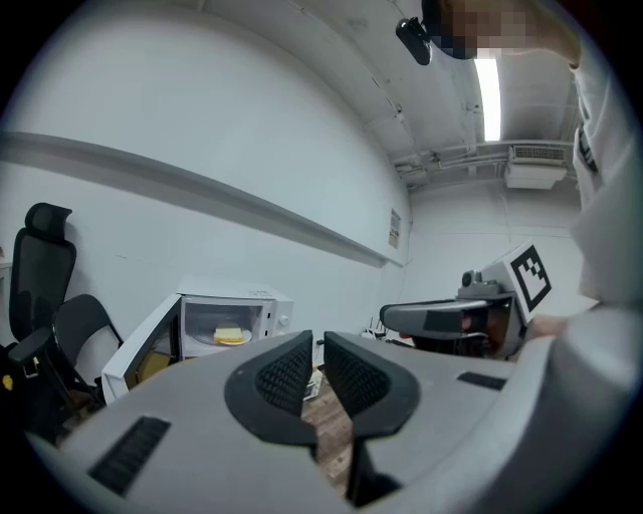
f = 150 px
Point 295,326 has a depth from the camera of 1.27 metres.
As far as I can tell, point 243,260 is 0.95 metres from the camera.
The distance separating point 243,260 and point 305,228 is roughly 0.59 metres.
From the camera's viewpoint, the farther of point 398,320 and point 376,320 is point 376,320.
The distance between the lens and point 305,228 is 1.30 metres.
